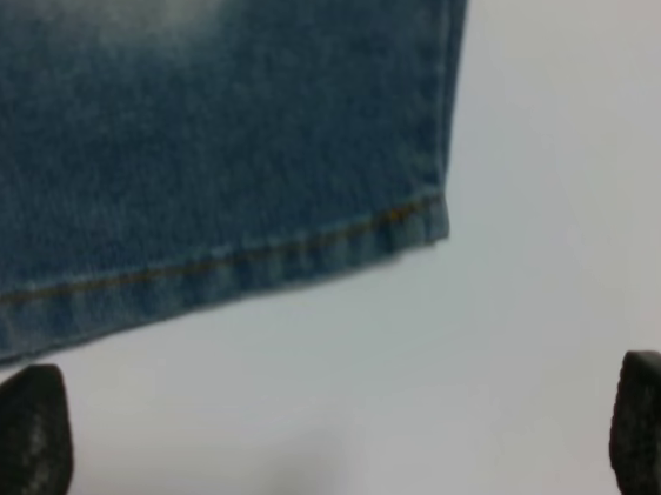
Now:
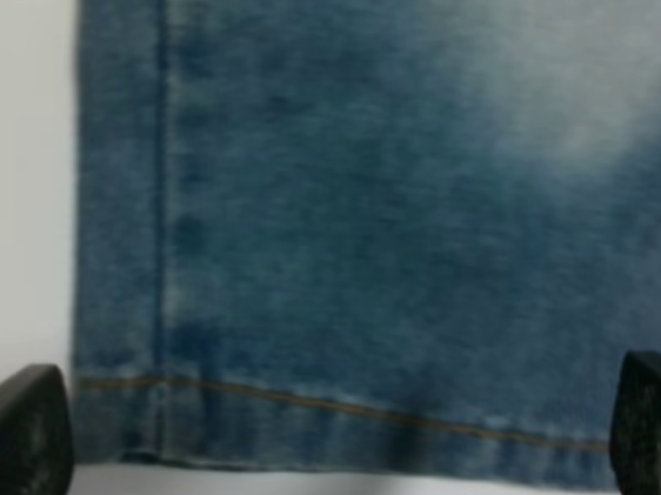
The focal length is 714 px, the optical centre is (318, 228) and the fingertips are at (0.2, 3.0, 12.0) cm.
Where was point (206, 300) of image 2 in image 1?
out of view
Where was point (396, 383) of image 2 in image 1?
[114, 252]
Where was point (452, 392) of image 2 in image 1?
[165, 241]
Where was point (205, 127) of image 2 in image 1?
out of view
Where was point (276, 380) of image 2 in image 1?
[7, 285]
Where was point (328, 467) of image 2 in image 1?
[86, 334]
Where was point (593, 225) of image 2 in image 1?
[219, 71]
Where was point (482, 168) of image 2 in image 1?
[97, 62]
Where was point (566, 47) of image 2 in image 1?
out of view
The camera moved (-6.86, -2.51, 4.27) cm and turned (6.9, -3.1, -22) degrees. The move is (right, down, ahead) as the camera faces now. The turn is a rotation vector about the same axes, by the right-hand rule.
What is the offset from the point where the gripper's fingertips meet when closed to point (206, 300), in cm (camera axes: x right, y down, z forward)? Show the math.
In image 1: out of view, so can't triangulate
Estimated depth ~ 14.5 cm
Right of the camera = (x - centre x) * depth / focal length = (206 - 318) * 14.5 / 714 = -2.3 cm
Down from the camera = (y - centre y) * depth / focal length = (300 - 228) * 14.5 / 714 = 1.5 cm
From the fingertips = (right, down, depth) - fingertips = (-2.3, 1.5, 14.5) - (0.2, 3.0, 12.0) = (-2.5, -1.5, 2.5) cm
Between the fingers? no
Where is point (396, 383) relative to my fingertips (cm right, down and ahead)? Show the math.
In image 1: (114, 252)
Lens distortion: small
Without the rotation = (114, 252) rotated by (-6.9, 3.1, 22) degrees = (143, 265)
Shift in x = 143 - 396 = -253 px
Pixels from centre = 143 - 318 = -175 px
Depth = (focal length * move right - pixels from centre * move ahead) / shift = (714 * (-6.86) - (-175) * 4.27) / (-253) = (-4898.04 - (-747.25)) / (-253) = -4150.79 / (-253) = 16.4 cm
Right of the camera = (x - centre x) * depth / focal length = (396 - 318) * 16.4 / 714 = 1.8 cm
Down from the camera = (y - centre y) * depth / focal length = (383 - 228) * 16.4 / 714 = 3.6 cm
From the fingertips = (right, down, depth) - fingertips = (1.8, 3.6, 16.4) - (0.2, 3.0, 12.0) = (1.6, 0.6, 4.4) cm
Between the fingers? no
